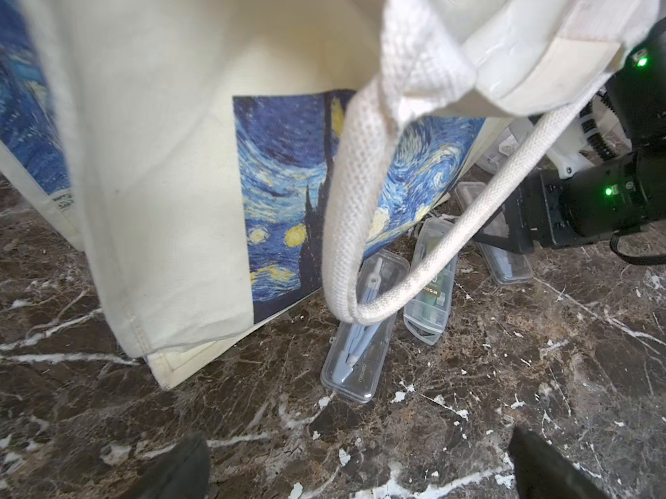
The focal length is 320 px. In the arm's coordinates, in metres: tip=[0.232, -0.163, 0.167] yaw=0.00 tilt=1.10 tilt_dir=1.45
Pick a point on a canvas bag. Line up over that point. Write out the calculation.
Canvas bag: at (168, 57)
Going straight down, the gripper lands at: (302, 486)
Gap right in the image ≈ -0.066 m
Gap up in the image ≈ 0.078 m
Image right, in the arm's axes = (cos(yaw), sin(yaw)) = (cos(0.00), sin(0.00)) = (1.000, 0.000)
Image up, in the arm's axes = (-sin(yaw), cos(yaw)) = (0.000, 1.000)
Move = gap right * image right + gap up * image up = -0.066 * (1.000, 0.000) + 0.078 * (0.000, 1.000) = (-0.066, 0.078) m
New position = tip + move = (0.232, -0.163) + (-0.066, 0.078) = (0.166, -0.085) m
Distance to move = sqrt((-0.066)^2 + 0.078^2) = 0.102 m
Already lined up (within 0.02 m)? 0.102 >= 0.02, so no
